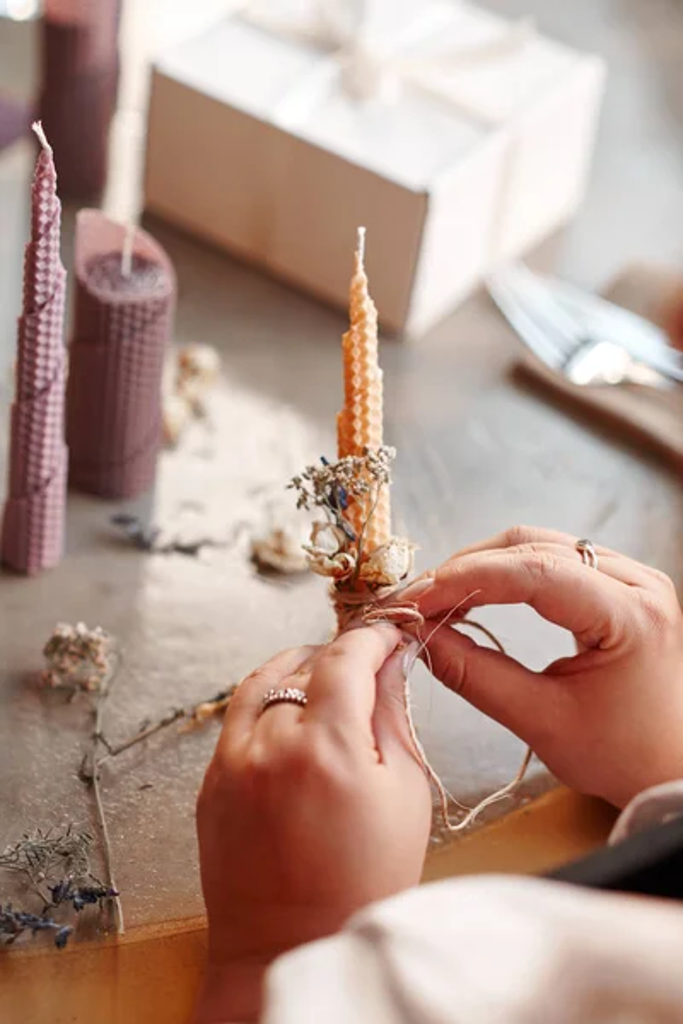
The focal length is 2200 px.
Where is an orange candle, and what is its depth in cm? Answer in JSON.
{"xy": [364, 401], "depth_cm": 83.9}
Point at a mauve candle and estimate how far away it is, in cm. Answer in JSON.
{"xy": [118, 357], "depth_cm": 96.7}
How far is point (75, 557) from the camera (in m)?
0.990
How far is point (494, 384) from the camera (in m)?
1.140
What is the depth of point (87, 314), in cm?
96.2
